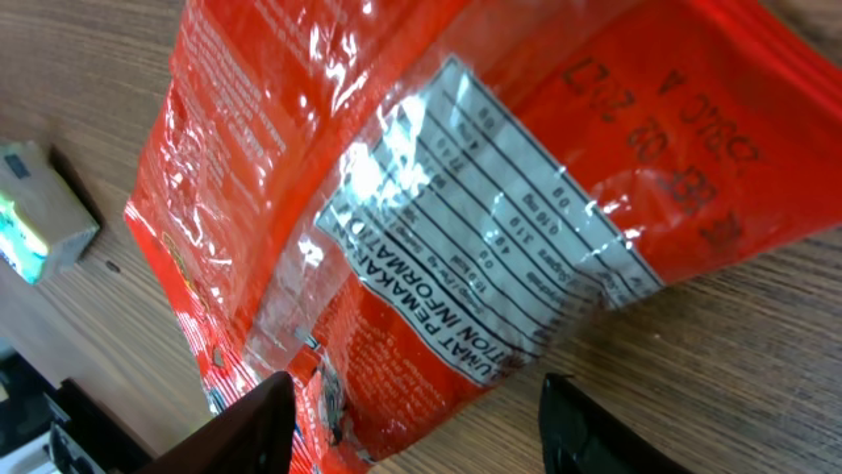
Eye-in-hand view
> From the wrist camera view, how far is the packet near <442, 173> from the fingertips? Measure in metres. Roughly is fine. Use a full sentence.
From the end effector fingertips to the packet near <442, 173> it is 0.06 metres.
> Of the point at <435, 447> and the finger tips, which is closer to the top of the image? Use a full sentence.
The finger tips are nearer the top of the image than the point at <435, 447>.
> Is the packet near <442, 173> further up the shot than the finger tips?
Yes.
